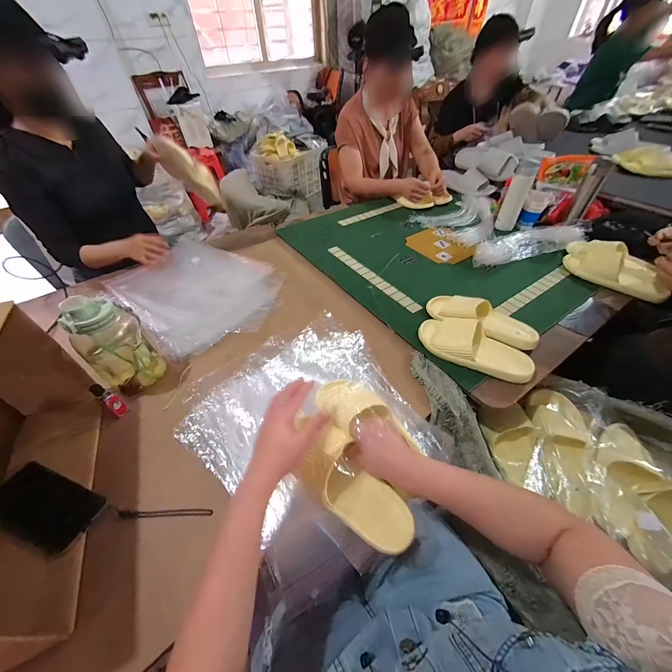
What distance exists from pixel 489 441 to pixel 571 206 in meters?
0.943

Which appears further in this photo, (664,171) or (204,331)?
(664,171)

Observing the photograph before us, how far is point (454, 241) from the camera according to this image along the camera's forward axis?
101.6cm

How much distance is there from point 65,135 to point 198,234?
5.540ft

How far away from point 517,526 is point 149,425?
0.622 meters

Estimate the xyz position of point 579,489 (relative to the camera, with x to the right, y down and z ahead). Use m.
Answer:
(0.490, 0.309, 0.575)

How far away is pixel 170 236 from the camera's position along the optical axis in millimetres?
2255

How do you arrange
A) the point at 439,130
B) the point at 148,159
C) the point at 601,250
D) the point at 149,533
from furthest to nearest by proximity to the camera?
the point at 439,130
the point at 148,159
the point at 601,250
the point at 149,533

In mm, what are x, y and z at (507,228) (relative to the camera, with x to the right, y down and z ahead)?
(632, -398, 1052)

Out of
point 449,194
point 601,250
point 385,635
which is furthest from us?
point 449,194

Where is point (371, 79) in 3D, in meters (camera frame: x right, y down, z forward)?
(0.144, -1.049, 1.166)

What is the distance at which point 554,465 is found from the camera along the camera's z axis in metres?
0.574

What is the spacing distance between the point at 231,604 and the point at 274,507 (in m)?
0.291

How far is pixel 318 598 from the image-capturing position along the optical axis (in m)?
0.416

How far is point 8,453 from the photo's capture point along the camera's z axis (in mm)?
477

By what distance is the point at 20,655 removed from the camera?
299mm

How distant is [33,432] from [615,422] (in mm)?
1184

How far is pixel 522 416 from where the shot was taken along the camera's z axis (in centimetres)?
66.6

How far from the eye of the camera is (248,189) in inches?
48.05

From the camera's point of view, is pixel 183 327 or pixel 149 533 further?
pixel 183 327

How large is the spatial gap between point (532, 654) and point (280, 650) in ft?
1.227

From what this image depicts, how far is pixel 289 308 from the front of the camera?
2.420 ft

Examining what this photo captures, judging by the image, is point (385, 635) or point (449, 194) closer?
point (385, 635)
